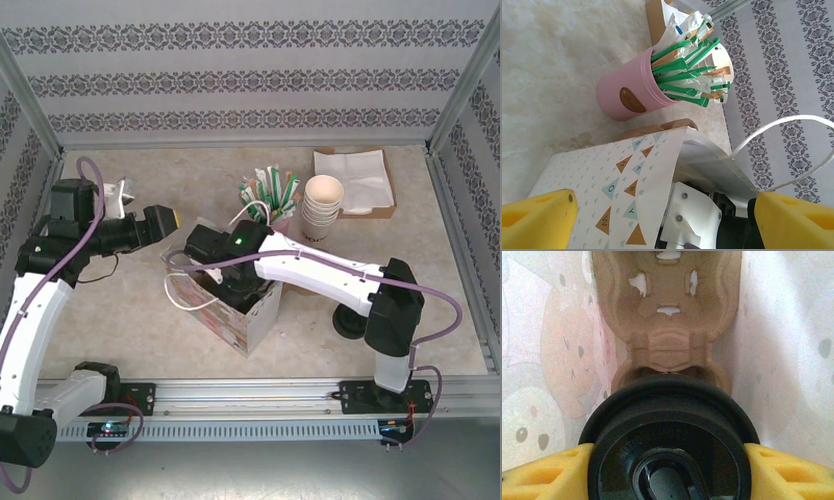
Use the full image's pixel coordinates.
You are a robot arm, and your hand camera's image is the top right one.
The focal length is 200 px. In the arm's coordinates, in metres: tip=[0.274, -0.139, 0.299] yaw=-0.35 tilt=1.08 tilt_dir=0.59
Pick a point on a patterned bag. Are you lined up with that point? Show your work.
Patterned bag: pixel (606, 181)
Spot straight below the gripper: (510, 196)
Offset right in the image ~ 0.026 m
Offset up in the image ~ 0.014 m
Image right, in the arm's axes = (cos(yaw), sin(yaw)) = (cos(-0.35), sin(-0.35)) = (0.939, -0.343)
Image up, in the arm's axes = (-sin(yaw), cos(yaw)) = (0.343, 0.939)
Move = offset right * image right + offset up * image up = 0.026 * (0.939, -0.343) + 0.014 * (0.343, 0.939) = (0.029, 0.004) m
Target = tip + move = (0.274, -0.139) + (0.029, 0.004) = (0.303, -0.135) m
Distance to move = sqrt(0.029**2 + 0.004**2) = 0.029 m
Lined up (within 0.02 m)? 0.029 >= 0.02, so no
